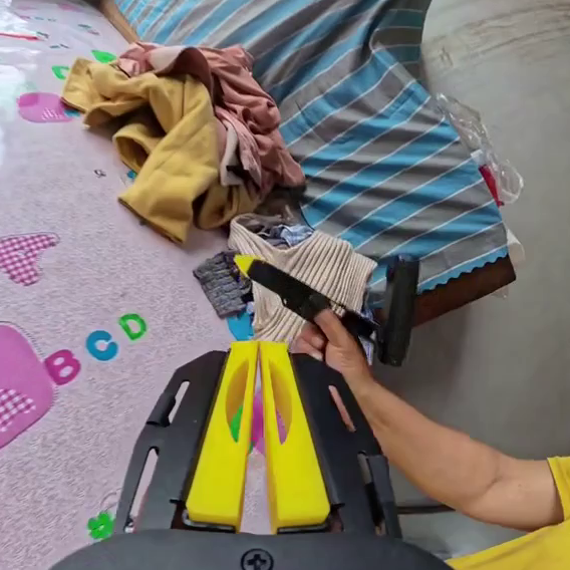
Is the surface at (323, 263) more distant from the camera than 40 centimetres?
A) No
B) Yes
B
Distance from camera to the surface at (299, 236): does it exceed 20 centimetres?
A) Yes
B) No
A
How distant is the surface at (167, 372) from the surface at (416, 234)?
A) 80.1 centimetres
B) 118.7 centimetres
A
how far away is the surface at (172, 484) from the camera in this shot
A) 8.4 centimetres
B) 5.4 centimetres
B
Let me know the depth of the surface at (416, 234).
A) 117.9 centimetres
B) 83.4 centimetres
B
